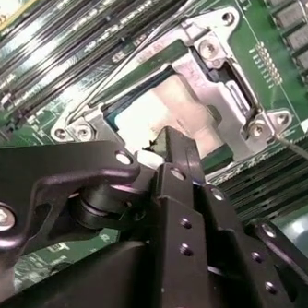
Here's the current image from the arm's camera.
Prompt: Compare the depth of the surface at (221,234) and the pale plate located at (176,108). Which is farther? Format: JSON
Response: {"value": "pale plate located at (176,108)"}

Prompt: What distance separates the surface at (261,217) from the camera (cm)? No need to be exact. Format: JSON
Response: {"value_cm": 21}

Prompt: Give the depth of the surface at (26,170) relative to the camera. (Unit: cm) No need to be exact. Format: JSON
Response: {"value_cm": 9}

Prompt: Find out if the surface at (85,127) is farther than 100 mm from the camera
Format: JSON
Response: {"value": true}

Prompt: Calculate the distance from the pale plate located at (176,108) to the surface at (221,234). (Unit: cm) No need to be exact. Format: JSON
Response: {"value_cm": 8}

